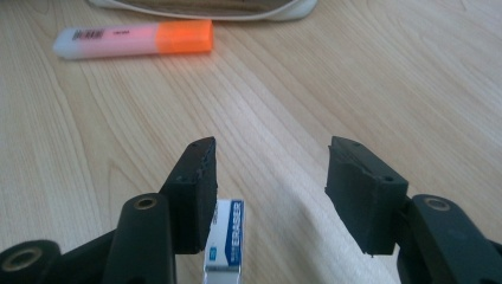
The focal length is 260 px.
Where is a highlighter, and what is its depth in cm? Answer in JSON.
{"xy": [177, 37], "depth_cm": 18.6}
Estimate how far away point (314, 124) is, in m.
0.161
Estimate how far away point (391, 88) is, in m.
0.171
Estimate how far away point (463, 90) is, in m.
0.167
